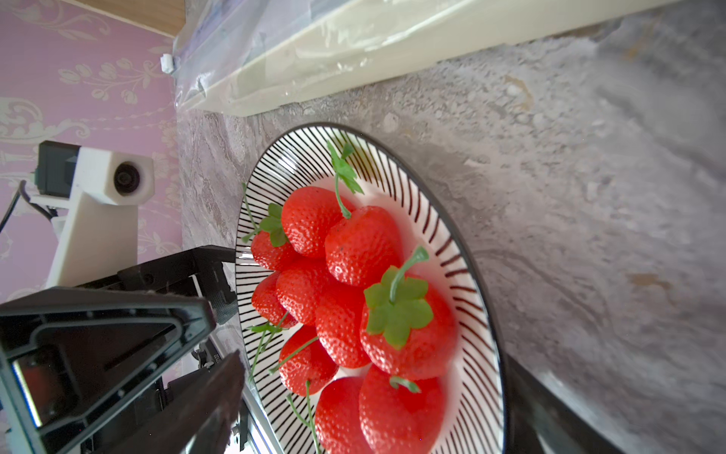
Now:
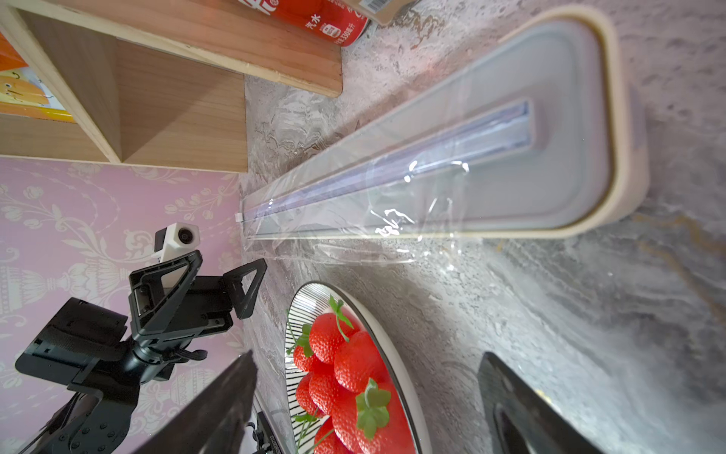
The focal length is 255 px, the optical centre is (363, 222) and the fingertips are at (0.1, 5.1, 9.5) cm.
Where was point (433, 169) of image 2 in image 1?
out of view
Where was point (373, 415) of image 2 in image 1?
[402, 313]
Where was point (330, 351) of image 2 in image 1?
[315, 236]
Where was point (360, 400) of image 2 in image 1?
[375, 293]
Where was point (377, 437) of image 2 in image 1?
[408, 340]
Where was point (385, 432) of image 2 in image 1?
[422, 334]
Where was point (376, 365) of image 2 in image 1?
[394, 244]
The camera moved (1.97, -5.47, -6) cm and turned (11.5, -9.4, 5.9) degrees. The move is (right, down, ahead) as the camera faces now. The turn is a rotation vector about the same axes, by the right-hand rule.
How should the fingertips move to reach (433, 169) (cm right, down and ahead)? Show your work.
Match in image 1: out of view, so can't triangulate
Depth by eye ≈ 8.7 cm
Right of the camera = (x - centre x) * depth / focal length = (433 - 363) * 8.7 / 255 = 2.4 cm
Down from the camera = (y - centre y) * depth / focal length = (169 - 222) * 8.7 / 255 = -1.8 cm
From the fingertips = (right, down, depth) - fingertips = (2.4, -1.8, 8.7) - (0.1, 5.1, 9.5) = (2.3, -6.9, -0.8) cm
Between the fingers? no
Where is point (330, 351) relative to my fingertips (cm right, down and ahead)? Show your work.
Match in image 1: (315, 236)
Lens distortion: small, but non-square pixels can throw off triangulation
Depth by eye ≈ 20.9 cm
Right of the camera ≈ -2.7 cm
Down from the camera ≈ 9.9 cm
From the fingertips = (right, down, depth) - fingertips = (-2.7, 9.9, 20.9) - (0.1, 5.1, 9.5) = (-2.8, 4.8, 11.4) cm
Between the fingers? no
